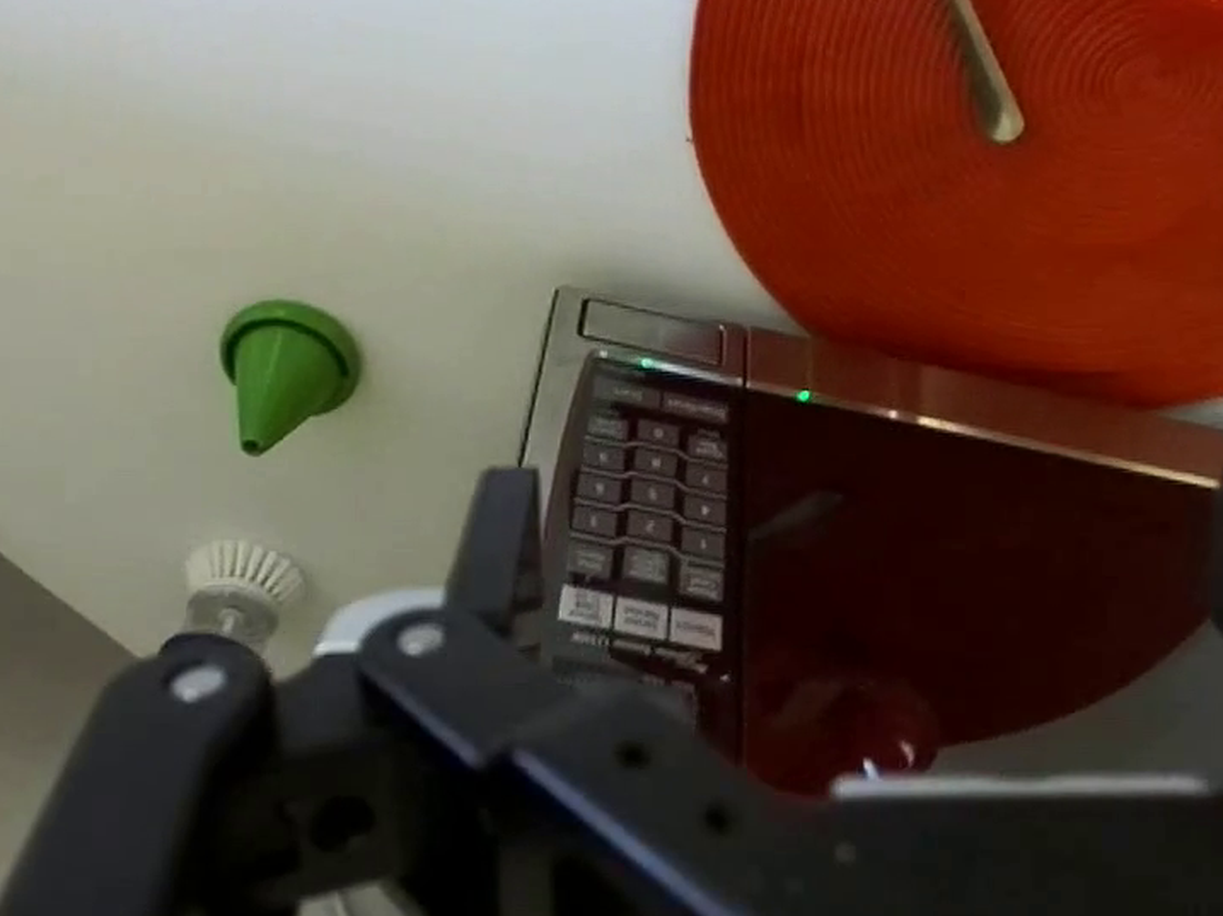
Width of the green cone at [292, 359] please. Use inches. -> 2.4
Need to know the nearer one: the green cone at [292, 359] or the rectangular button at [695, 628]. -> rectangular button
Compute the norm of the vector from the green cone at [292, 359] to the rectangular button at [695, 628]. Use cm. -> 27.2
